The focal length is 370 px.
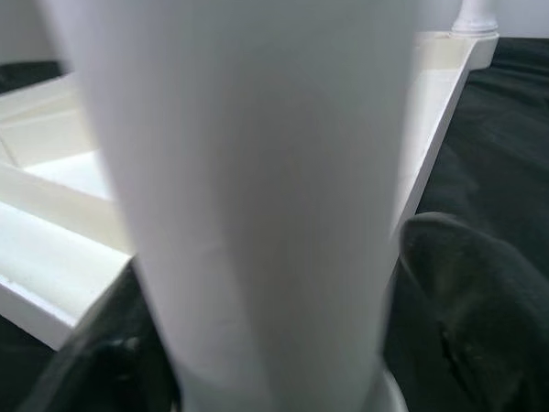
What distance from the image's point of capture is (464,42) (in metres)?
0.419

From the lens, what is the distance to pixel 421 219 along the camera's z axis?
9.0 centimetres

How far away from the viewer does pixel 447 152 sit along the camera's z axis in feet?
0.894

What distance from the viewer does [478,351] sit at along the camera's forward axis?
0.068 m

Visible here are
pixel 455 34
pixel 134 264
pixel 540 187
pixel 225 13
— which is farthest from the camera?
pixel 455 34

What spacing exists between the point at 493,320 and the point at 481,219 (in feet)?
0.515

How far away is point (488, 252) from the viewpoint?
0.067 meters

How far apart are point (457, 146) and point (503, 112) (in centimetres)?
8.7

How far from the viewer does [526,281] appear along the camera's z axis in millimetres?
61

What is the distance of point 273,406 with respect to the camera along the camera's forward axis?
0.065 metres

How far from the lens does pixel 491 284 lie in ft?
0.215

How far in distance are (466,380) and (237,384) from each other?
0.142 feet

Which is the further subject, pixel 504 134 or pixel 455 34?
pixel 455 34

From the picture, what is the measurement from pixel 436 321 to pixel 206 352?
0.047 metres

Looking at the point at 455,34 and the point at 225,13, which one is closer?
the point at 225,13

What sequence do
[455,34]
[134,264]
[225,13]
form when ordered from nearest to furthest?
[225,13] < [134,264] < [455,34]

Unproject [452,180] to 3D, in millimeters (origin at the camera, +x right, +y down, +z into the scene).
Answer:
(115, -16, 236)

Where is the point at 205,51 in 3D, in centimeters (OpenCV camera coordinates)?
(-0.9, -2.0, 4.8)

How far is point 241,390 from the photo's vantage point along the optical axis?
6.4 cm

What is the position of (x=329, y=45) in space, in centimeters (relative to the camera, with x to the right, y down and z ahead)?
(0.9, -2.6, 5.9)

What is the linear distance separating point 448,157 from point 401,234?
0.201m
